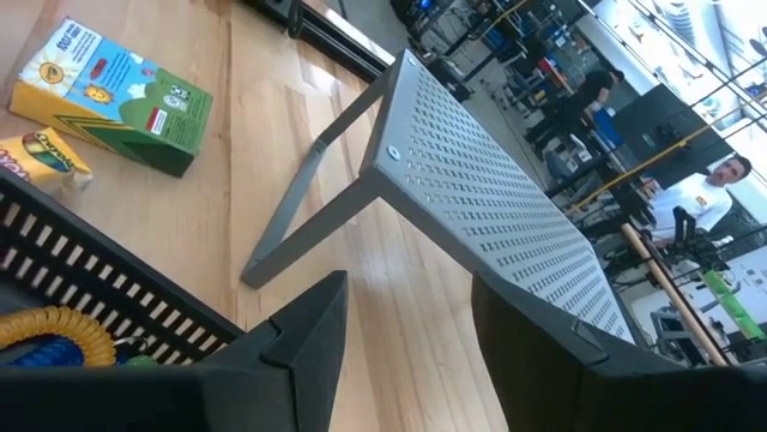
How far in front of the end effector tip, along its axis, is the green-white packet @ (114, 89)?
0.161 m
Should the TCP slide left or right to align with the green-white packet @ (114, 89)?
Left
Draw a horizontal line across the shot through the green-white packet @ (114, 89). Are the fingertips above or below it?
Below
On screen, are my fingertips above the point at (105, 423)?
Yes
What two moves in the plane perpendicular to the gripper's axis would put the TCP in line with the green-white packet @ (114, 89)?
Left 0.179 m / up 0.046 m
